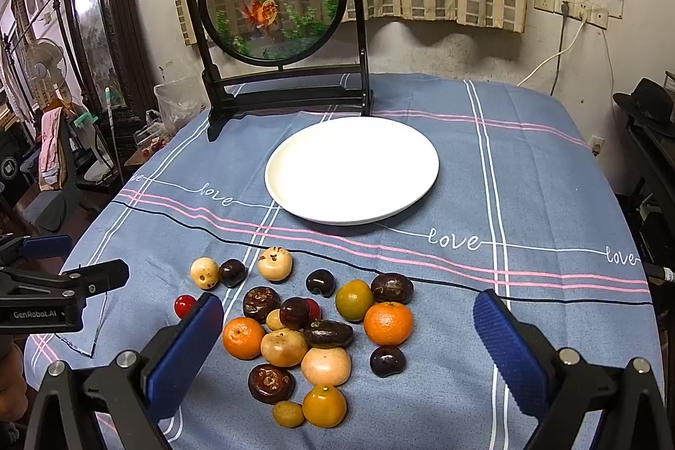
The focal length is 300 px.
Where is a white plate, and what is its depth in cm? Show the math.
Pixel: (344, 172)
Edge pixels: (265, 180), (438, 161)
Size in the image = sqrt((438 - 265)**2 + (180 - 161)**2) = 174 px
Actual size ~ 25.4 cm
Depth = focal length * actual size / size in the image = 300 * 25.4 / 174 = 43.8 cm
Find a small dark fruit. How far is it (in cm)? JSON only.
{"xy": [387, 362], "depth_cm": 24.2}
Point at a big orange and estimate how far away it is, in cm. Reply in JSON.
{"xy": [387, 321], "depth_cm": 25.5}
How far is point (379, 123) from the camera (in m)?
0.51
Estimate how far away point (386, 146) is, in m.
0.49
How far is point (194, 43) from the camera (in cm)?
115.0
